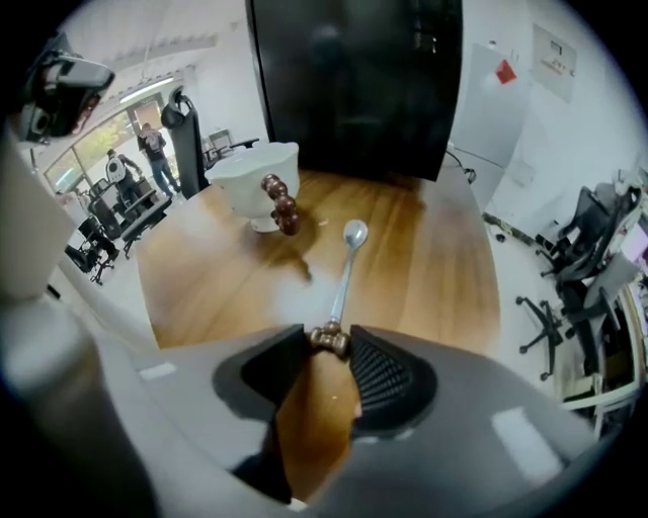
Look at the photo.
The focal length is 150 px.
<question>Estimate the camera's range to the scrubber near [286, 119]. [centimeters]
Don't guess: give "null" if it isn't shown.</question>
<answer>null</answer>
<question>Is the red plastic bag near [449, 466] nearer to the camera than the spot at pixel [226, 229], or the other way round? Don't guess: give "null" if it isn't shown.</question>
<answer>null</answer>
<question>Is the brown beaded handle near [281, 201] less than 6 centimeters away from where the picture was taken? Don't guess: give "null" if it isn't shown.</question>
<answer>Nope</answer>
